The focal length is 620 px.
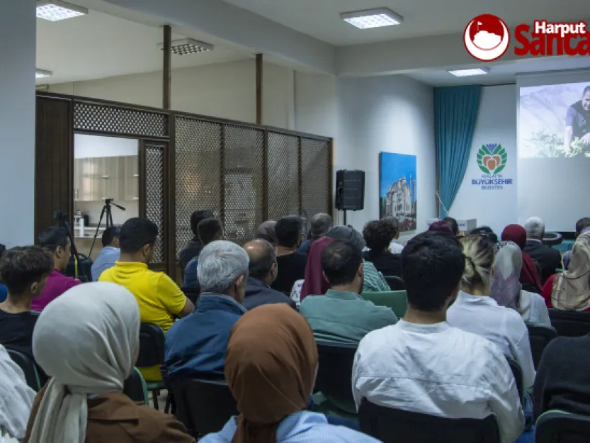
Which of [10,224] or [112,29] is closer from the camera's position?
[10,224]

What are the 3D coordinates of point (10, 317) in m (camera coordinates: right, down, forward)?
(-1.18, 0.40, 2.60)

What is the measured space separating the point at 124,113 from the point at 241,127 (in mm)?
1819

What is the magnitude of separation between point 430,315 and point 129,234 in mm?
2069

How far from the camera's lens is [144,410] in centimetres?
142

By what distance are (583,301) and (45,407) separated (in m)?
2.90

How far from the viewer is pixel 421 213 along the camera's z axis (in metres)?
11.3

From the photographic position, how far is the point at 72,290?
141 centimetres

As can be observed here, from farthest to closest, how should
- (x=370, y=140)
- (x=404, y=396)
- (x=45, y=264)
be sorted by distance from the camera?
(x=370, y=140)
(x=45, y=264)
(x=404, y=396)

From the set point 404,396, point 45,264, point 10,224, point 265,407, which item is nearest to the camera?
point 265,407

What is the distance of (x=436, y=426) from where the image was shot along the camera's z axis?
1703 mm

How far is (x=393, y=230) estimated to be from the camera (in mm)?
4694

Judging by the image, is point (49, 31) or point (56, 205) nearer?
point (56, 205)

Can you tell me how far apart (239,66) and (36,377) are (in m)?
7.39

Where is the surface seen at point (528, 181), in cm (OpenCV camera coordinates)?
(381, -65, 1009)

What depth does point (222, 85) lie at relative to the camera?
934 cm

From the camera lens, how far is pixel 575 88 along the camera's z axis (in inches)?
378

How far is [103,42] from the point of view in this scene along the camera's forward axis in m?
8.32

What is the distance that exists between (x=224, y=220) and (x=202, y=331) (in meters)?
5.04

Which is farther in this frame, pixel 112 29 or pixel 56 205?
pixel 112 29

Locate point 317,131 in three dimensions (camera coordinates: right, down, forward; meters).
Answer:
(0.33, -1.29, 8.89)

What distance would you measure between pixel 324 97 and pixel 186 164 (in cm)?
298

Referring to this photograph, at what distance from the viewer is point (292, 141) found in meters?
8.39
